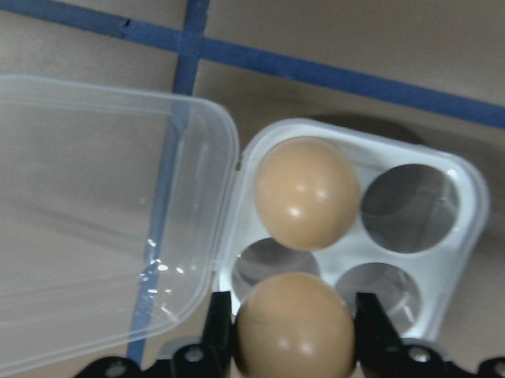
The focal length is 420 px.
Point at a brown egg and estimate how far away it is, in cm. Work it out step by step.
Pixel: (295, 331)
Opposite edges: (236, 334), (354, 334)
Size in the image = 354 - 236 = 118 px
True size ~ 3.8 cm
Distance from the camera = focal length * true size / size in the image = 420 * 3.8 / 118 = 13.5 cm
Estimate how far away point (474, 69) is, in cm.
20.7
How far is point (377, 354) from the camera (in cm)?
11.7
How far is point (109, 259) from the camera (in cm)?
24.1
